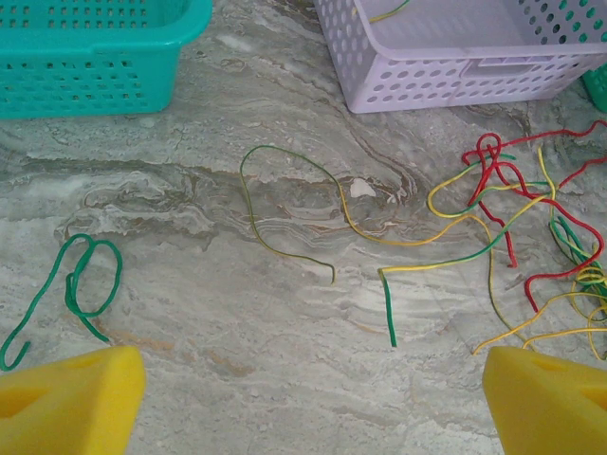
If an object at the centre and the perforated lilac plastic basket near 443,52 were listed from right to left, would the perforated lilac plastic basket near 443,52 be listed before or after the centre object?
before
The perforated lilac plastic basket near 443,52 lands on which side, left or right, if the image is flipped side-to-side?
left
